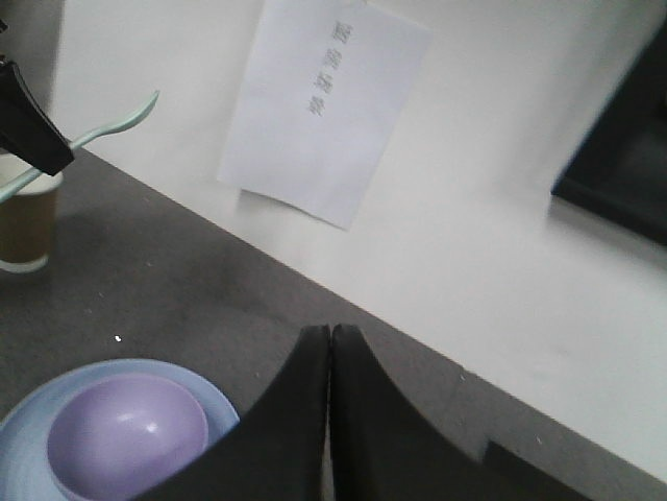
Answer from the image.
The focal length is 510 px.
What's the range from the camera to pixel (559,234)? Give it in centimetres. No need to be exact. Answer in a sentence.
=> From where the picture was taken, pixel (559,234) is about 59 cm away.
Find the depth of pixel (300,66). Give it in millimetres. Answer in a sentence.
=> Pixel (300,66) lies at roughly 628 mm from the camera.
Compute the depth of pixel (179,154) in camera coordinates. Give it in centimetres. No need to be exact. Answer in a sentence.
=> The distance from the camera to pixel (179,154) is 80 cm.
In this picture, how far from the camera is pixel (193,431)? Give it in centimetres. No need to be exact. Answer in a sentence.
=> Measured from the camera, pixel (193,431) is 48 cm away.
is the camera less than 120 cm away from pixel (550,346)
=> yes
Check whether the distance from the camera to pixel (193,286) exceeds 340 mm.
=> yes
